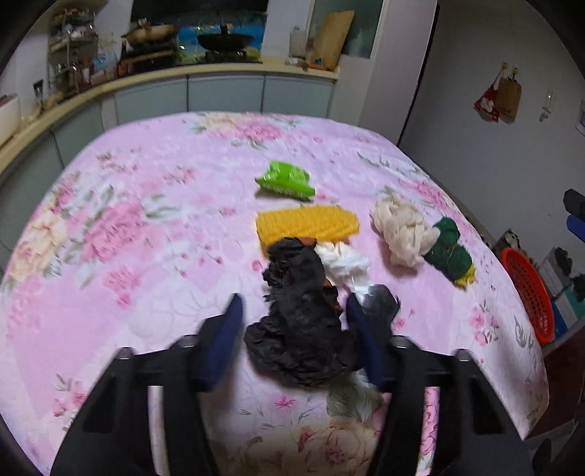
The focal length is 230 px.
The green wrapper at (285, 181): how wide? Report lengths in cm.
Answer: Something like 5.0 cm.
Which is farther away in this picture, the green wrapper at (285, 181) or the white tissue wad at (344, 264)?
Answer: I think the green wrapper.
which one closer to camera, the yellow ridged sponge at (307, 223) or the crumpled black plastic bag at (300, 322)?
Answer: The crumpled black plastic bag is closest.
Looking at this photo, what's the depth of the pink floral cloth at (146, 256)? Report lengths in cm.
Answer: 15.4 cm or so.
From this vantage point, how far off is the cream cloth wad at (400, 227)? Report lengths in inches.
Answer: Looks like 6.5 in.
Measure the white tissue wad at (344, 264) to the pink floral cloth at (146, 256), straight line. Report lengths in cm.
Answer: Around 15.4 cm.
